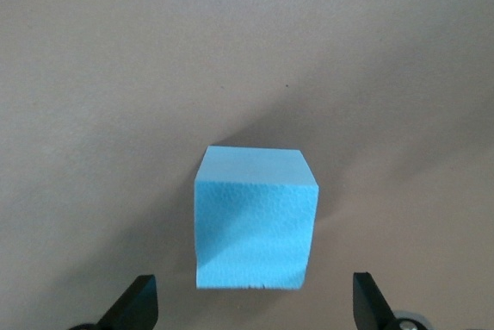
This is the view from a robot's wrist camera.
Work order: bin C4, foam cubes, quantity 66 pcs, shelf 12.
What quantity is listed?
The listed quantity is 66 pcs.

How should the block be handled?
Grip it gently on two opposite sides, in case it is soft.

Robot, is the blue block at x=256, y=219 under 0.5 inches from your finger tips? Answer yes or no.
no

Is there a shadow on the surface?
Yes, there are shadows on the surface.

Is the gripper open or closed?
The gripper is open.

